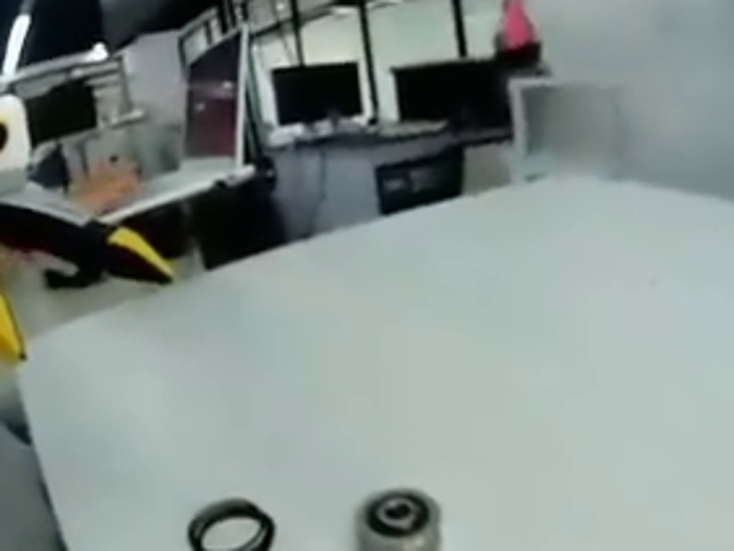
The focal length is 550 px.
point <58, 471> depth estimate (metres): 0.3
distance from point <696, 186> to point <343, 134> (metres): 1.7
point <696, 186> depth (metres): 2.2
